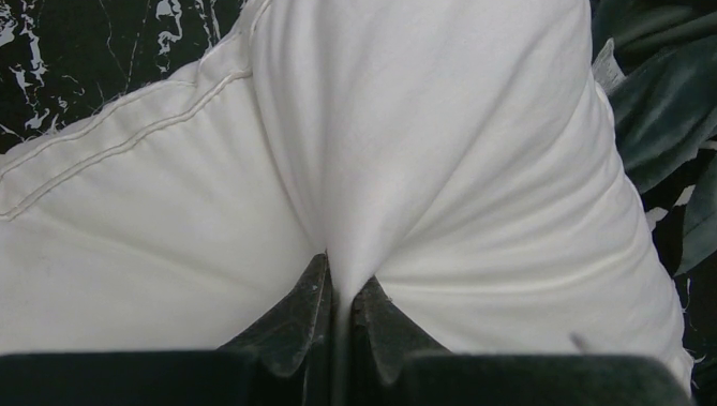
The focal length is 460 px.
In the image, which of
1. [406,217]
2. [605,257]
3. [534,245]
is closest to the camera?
[406,217]

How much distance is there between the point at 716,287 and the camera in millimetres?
548

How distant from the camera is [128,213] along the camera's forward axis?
9.52 inches

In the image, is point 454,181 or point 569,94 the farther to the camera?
point 569,94

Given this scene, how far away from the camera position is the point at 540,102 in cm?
20.5

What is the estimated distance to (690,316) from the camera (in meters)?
0.530

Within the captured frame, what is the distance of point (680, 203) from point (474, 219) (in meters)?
0.463

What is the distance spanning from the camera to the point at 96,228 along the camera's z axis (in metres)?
0.242

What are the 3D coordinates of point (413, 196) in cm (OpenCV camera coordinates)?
(1.9, -0.2, 16.3)

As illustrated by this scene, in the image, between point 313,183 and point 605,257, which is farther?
point 605,257

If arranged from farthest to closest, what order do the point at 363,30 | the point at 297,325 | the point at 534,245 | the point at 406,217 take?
the point at 534,245 → the point at 363,30 → the point at 406,217 → the point at 297,325

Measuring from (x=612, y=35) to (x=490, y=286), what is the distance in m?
0.372

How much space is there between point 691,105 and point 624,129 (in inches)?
2.78

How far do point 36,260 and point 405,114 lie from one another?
207 mm

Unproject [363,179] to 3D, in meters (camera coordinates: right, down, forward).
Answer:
(0.002, -0.008, 0.159)

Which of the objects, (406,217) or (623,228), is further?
(623,228)

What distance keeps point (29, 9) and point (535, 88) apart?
429mm

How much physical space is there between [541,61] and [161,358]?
20.8 centimetres

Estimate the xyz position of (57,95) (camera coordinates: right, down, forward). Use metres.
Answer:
(-0.259, -0.092, 0.391)

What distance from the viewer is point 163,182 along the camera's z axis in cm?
24.2

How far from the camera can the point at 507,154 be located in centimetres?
19.5

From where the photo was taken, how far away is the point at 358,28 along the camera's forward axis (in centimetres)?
18.2

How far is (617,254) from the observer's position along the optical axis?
0.817 ft
